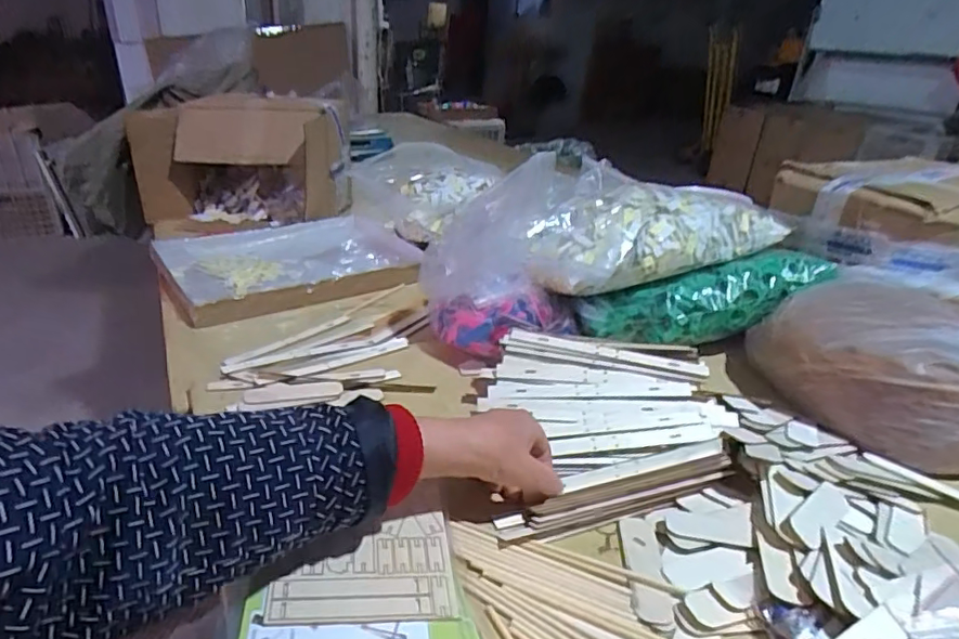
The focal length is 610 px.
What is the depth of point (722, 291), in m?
0.70
